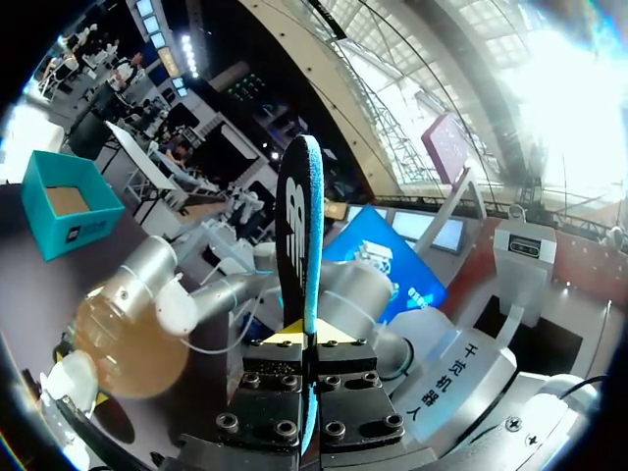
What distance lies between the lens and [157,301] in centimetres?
31.6

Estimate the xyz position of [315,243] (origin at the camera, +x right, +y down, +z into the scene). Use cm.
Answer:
(0.1, 0.2, 9.4)

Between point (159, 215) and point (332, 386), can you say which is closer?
point (332, 386)

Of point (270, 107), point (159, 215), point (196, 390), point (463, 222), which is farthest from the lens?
point (270, 107)

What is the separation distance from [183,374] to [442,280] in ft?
8.438

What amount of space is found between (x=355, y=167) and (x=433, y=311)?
6.289 m

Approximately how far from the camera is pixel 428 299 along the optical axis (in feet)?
4.587

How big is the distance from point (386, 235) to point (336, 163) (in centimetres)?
523.7

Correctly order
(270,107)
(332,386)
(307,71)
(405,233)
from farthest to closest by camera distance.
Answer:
(270,107) → (307,71) → (405,233) → (332,386)

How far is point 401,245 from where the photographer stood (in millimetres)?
1424

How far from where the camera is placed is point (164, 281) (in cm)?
33.8

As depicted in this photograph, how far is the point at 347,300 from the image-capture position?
34.7cm

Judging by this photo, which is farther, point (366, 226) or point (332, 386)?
point (366, 226)

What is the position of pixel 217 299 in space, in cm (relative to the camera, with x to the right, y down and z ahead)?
(-24.4, 15.3, 48.1)

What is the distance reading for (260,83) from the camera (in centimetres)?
499.4

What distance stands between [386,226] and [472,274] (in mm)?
1397

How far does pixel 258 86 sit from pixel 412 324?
702.7 cm

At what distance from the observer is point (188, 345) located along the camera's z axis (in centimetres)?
52.4

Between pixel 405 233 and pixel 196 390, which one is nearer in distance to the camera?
pixel 196 390

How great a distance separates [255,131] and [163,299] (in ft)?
21.120

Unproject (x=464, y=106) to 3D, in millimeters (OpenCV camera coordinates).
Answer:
(2784, -2449, 2411)

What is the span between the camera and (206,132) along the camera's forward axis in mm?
5127

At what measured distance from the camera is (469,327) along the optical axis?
1439 millimetres
